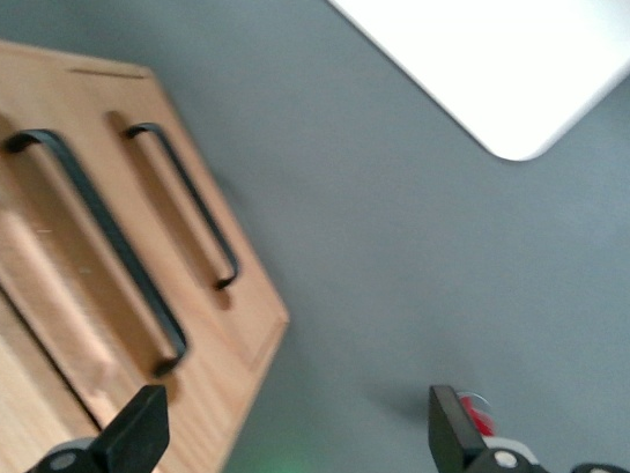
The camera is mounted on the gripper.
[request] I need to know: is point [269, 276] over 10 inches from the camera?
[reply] Yes
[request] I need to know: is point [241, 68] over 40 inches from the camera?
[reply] No
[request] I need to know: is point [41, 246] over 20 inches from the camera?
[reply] No
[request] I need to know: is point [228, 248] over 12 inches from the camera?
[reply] Yes
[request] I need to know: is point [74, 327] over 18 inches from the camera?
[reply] No
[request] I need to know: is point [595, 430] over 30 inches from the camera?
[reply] No
